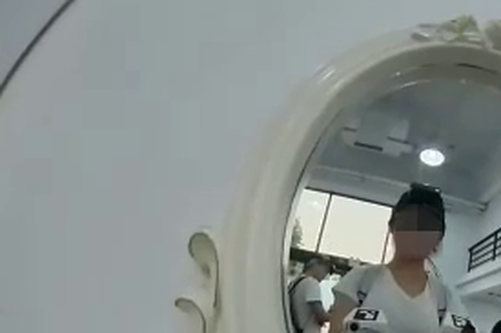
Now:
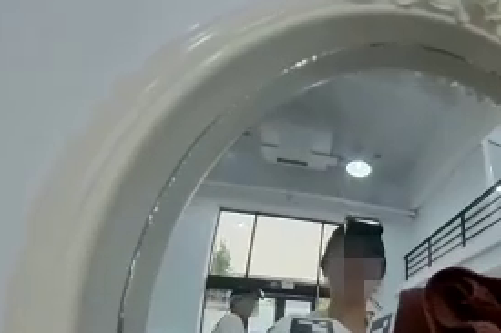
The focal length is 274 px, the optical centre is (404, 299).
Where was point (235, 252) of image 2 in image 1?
[308, 228]
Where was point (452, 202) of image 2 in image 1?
out of view
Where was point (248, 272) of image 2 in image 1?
[319, 247]
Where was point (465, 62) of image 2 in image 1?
[492, 73]
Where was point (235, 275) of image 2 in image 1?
[307, 249]
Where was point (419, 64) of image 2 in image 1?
[461, 75]
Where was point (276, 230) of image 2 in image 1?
[347, 210]
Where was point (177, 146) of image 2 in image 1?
[331, 116]
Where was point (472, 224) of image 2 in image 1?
out of view
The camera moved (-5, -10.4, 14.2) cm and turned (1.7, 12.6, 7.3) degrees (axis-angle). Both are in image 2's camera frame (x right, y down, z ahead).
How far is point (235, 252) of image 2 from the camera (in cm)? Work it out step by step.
In image 1: (308, 228)
Lens distortion: too large to triangulate
Depth ~ 554.6 cm
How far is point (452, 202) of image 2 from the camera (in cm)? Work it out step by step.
In image 1: out of view, so can't triangulate
Depth ~ 519.1 cm
